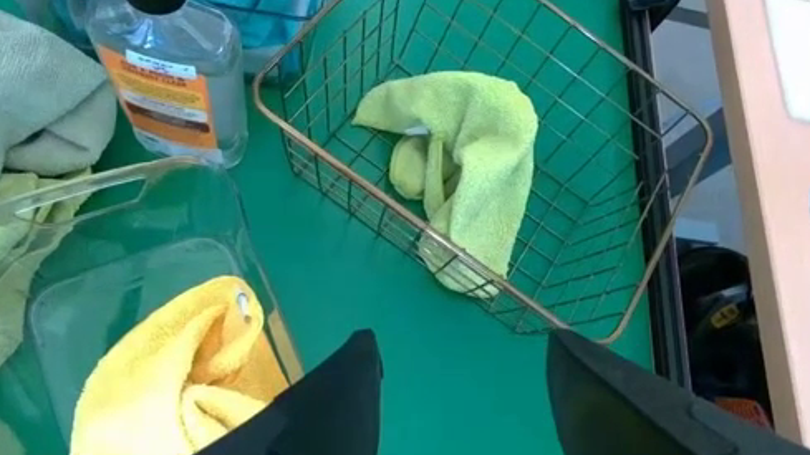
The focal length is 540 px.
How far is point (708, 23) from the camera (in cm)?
69.1
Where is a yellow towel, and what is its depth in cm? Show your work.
Pixel: (179, 383)
Edges: (70, 450), (263, 325)
Apparent span = √((263 − 70)² + (450 − 325)²) = 230 px
Physical span ≈ 14.1 cm
Depth = focal length × physical span / apparent span = 540 × 14.1 / 230 = 33.1 cm
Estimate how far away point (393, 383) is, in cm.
42.5
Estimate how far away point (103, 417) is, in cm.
32.4
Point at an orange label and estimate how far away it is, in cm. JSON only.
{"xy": [173, 68], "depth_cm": 31.7}
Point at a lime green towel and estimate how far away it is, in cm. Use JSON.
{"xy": [459, 151], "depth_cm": 41.3}
